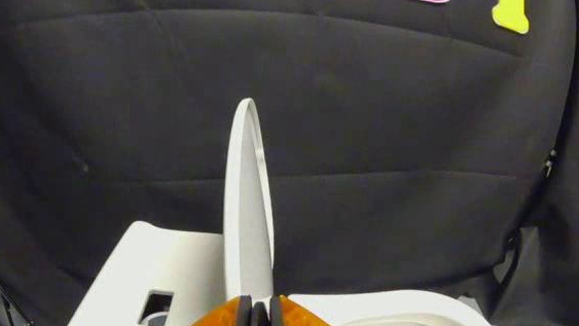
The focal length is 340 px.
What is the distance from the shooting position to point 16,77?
1.638 feet

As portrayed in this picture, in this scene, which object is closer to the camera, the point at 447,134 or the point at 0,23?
the point at 0,23

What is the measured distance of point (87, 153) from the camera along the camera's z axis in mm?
601

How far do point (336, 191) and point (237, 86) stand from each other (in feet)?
1.147

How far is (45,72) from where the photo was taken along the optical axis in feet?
1.688

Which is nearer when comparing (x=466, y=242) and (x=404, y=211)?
(x=404, y=211)

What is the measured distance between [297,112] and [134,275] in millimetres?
463

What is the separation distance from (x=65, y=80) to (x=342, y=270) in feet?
2.814

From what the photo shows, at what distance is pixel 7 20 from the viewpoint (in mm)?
442

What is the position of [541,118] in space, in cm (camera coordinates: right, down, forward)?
(78.0, -15.7, 81.7)

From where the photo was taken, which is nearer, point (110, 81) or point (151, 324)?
point (151, 324)

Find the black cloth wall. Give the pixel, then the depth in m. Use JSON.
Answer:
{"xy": [212, 93], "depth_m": 0.622}

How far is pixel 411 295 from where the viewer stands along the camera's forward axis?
1.897 feet

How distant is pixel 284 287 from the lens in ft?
2.828

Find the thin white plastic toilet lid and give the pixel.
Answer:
(248, 195)

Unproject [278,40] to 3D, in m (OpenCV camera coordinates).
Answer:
(-0.018, -0.270, 0.611)

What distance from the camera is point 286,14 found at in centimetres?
59.3

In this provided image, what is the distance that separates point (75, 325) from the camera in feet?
0.884

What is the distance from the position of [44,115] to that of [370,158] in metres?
0.714

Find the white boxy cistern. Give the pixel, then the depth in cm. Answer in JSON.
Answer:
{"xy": [130, 298], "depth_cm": 34.0}
